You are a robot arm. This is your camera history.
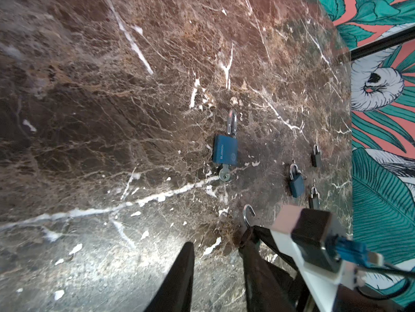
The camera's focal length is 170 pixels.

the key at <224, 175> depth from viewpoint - 23.9 cm
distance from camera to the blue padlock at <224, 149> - 22.9 cm
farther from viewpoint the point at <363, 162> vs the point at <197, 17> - the point at <363, 162>
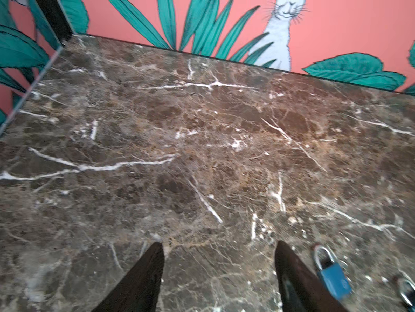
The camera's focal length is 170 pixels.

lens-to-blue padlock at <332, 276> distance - 25.3 cm
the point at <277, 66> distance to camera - 50.4 cm
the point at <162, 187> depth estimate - 29.6 cm
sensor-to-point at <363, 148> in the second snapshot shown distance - 38.8 cm
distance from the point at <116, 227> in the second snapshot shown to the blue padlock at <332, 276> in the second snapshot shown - 32.3 cm
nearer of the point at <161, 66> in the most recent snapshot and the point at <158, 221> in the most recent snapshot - the point at <158, 221> in the most recent snapshot
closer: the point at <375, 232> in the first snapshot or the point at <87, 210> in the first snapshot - the point at <87, 210> in the first snapshot
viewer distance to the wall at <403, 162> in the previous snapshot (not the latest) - 55.7 cm
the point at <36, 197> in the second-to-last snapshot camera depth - 13.8 cm
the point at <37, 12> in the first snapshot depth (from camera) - 13.8 cm
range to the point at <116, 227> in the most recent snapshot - 26.3 cm
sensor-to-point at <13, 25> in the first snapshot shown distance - 13.0 cm
